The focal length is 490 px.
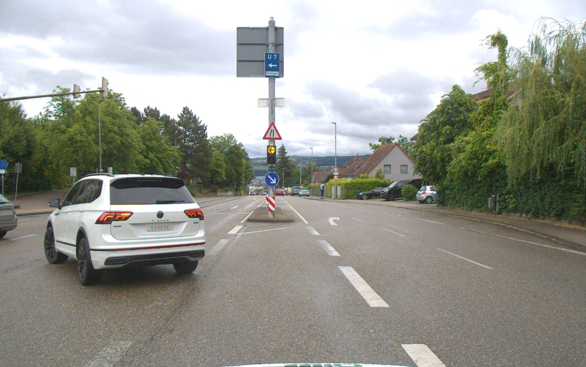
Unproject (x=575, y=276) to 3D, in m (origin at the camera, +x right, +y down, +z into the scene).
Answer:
(4.84, 1.58, 8.59)

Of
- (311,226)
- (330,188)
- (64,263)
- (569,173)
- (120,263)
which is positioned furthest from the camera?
(330,188)

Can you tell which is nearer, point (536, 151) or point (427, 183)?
point (536, 151)

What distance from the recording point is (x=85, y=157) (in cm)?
4365

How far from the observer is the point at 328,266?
9.09 metres

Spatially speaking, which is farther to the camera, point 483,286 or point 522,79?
point 522,79

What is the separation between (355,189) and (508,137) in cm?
3736

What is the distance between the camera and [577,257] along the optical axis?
10.9m

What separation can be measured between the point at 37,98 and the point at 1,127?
28.7 metres

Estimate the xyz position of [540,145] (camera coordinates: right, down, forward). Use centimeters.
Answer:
(903, -123, 1837)

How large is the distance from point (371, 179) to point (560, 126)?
128 ft

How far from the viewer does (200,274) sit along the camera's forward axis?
800 centimetres

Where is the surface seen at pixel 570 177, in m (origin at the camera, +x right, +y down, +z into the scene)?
(10.35, -0.12, 18.73)

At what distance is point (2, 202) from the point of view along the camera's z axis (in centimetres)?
1380

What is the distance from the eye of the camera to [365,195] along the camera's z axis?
180 ft

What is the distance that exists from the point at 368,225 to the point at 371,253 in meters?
7.55

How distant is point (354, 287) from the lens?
23.6 ft

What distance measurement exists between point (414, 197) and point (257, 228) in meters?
32.1

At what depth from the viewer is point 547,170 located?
20.6 m

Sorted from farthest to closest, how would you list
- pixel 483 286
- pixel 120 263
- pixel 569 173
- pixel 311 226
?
1. pixel 569 173
2. pixel 311 226
3. pixel 483 286
4. pixel 120 263

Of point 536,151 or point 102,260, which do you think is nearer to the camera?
point 102,260

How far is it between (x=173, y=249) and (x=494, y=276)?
538cm

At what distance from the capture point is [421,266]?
30.5ft
